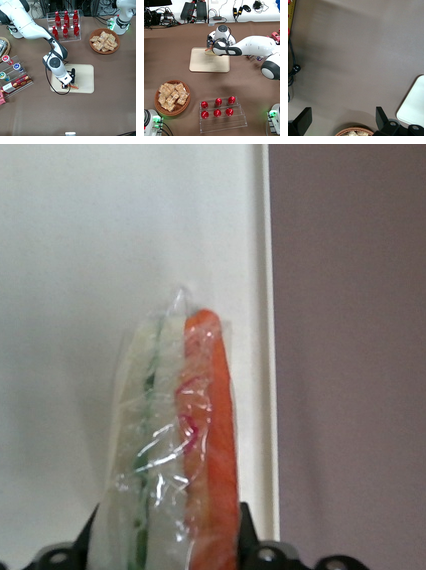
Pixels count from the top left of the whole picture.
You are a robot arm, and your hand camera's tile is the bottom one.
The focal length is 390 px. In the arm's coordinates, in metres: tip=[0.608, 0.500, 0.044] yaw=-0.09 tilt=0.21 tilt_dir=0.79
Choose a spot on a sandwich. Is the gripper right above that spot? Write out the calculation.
Sandwich: at (175, 434)
Where the gripper would land: (176, 518)
Error right in the picture ≈ 0.000 m
Error up in the picture ≈ 0.035 m
Picture right, in the arm's axes = (cos(yaw), sin(yaw)) = (cos(-0.09), sin(-0.09)) = (0.996, -0.090)
Picture up, in the arm's axes = (-sin(yaw), cos(yaw)) = (0.090, 0.996)
Move = error right × picture right + error up × picture up = 0.000 × (0.996, -0.090) + 0.035 × (0.090, 0.996) = (0.003, 0.035) m
Target = tip + move = (0.608, 0.500) + (0.003, 0.035) = (0.611, 0.535) m
Length of the move = √(0.003² + 0.035²) = 0.035 m
Lined up (within 0.02 m)? 0.035 ≥ 0.02, so no
